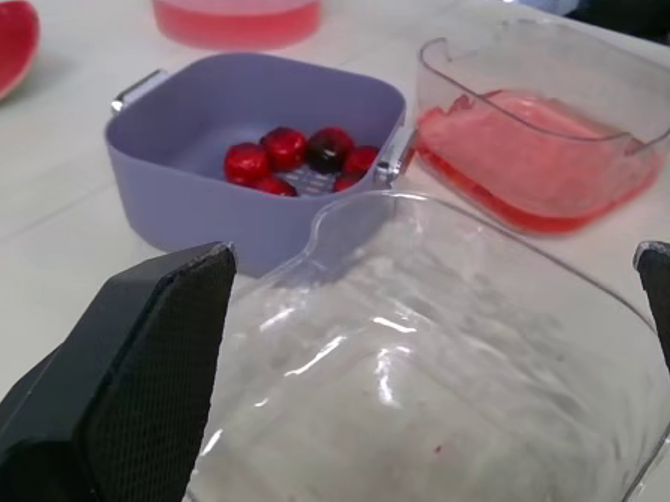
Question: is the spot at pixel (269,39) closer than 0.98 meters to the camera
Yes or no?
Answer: yes

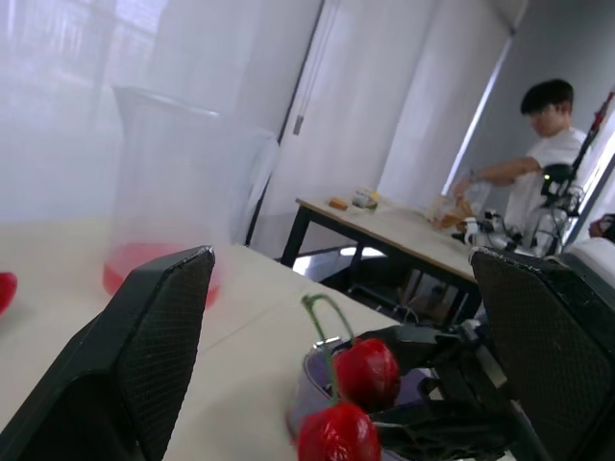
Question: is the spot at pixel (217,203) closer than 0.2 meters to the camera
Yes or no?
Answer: no

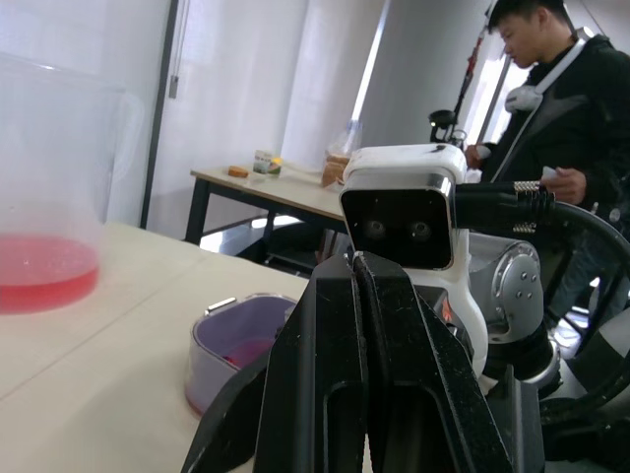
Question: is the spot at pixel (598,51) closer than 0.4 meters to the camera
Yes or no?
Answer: no

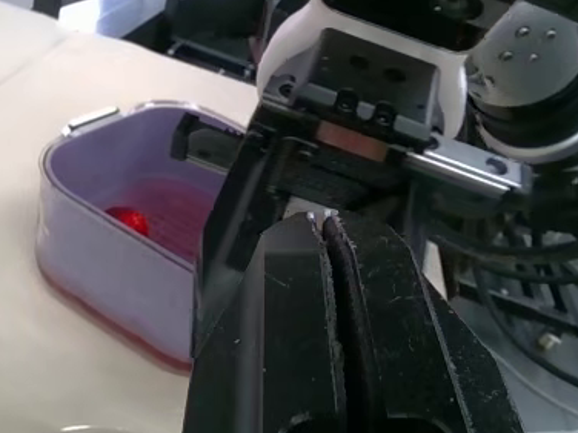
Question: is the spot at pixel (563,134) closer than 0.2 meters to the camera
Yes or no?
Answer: no

